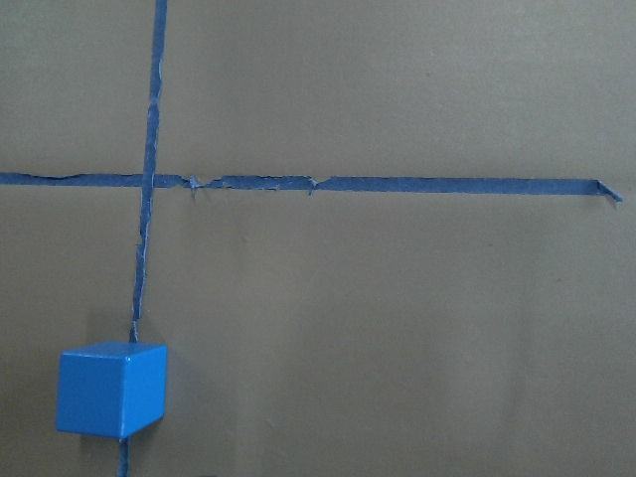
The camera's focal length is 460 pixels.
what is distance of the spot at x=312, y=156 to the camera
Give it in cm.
32.0 centimetres
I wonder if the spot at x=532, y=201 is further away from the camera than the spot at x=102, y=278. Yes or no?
no
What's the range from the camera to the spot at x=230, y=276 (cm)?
32.6 centimetres
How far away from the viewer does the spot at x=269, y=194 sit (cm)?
32.5 centimetres
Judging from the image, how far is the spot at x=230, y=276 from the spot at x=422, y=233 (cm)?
13.7 centimetres
